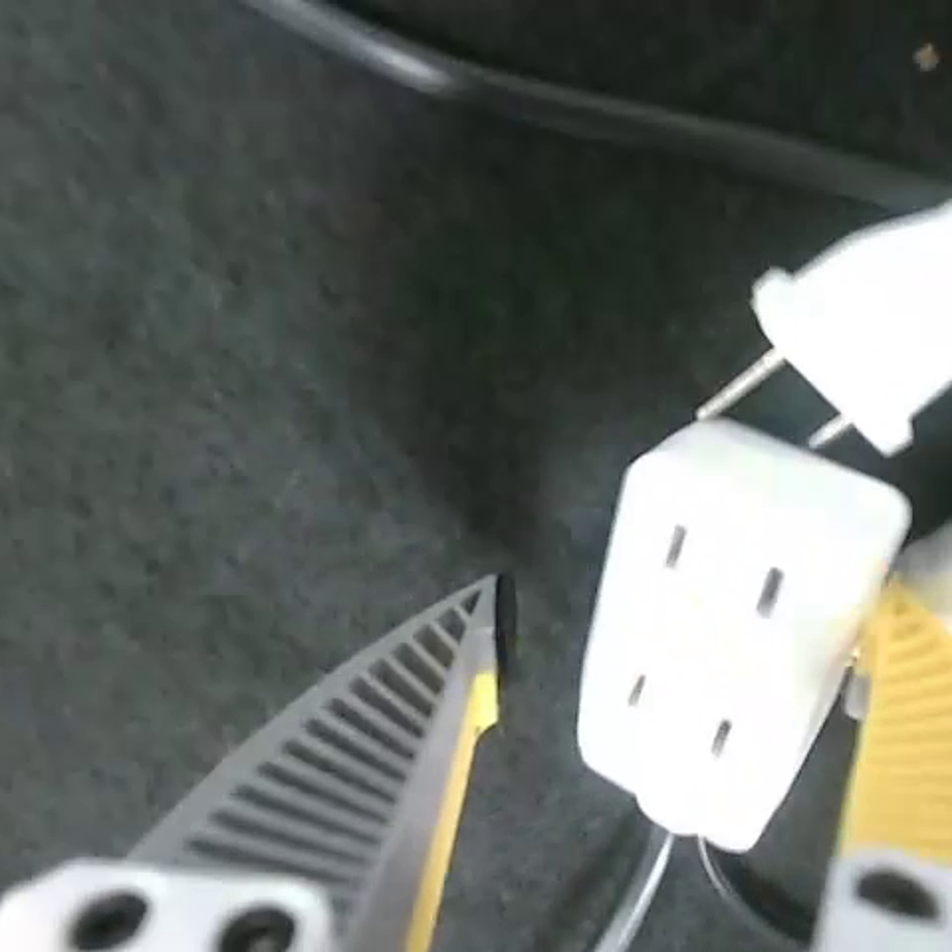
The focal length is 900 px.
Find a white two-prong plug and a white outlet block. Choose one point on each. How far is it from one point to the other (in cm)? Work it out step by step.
White two-prong plug: pixel (889, 338), depth: about 10.3 cm
White outlet block: pixel (740, 635), depth: about 11.5 cm
Offset across the image: about 3.9 cm
Depth offset = 11.5 - 10.3 = 1.2 cm
Total distance = sqrt(offset across the image^2 + depth offset^2) = sqrt(3.9^2 + 1.2^2) = 4.1 cm
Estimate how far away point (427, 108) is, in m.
0.11
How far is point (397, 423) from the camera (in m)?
0.12
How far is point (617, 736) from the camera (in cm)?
12.5
